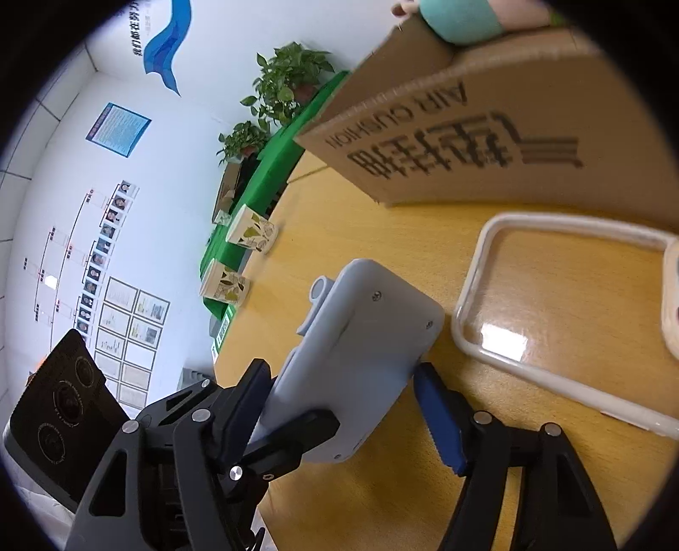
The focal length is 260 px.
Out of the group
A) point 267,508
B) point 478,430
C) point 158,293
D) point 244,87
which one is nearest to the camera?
point 478,430

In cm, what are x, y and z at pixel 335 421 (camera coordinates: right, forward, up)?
(-0.2, 9.5, -5.1)

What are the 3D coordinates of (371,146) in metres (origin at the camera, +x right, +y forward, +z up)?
(0.016, 0.122, 0.078)

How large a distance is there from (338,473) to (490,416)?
114 millimetres

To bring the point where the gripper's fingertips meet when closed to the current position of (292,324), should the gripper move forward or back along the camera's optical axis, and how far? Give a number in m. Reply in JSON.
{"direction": "forward", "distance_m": 0.128}

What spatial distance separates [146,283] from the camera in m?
1.818

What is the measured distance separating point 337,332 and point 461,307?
6.8cm

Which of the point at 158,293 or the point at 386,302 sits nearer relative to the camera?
the point at 386,302

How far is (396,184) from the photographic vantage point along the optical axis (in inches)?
6.13

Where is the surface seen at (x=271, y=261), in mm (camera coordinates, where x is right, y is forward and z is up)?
(-106, 386, 49)

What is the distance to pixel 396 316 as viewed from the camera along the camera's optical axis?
3.87 inches

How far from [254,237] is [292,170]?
25.83 inches

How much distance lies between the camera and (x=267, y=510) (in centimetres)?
17.4

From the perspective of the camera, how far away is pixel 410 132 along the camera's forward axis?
9.7 cm

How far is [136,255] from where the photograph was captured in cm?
171.8

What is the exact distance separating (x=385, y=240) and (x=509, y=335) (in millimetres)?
118

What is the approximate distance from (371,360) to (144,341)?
259.1 cm

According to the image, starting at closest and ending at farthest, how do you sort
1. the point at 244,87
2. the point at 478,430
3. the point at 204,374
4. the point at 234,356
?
the point at 478,430, the point at 234,356, the point at 244,87, the point at 204,374

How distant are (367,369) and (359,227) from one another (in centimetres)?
15.3

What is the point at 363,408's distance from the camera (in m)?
0.108

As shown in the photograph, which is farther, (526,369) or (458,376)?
(458,376)

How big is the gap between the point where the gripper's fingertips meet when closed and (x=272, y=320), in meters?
0.191

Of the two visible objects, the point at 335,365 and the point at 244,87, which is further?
the point at 244,87

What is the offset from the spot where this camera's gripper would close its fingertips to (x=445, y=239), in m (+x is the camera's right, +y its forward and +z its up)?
(0.062, 0.017, 0.069)

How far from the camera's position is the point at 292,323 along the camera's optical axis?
258 mm

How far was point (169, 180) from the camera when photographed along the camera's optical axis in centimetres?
170.7

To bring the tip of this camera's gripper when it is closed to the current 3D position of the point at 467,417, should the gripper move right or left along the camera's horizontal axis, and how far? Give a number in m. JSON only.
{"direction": "right", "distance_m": 0.040}
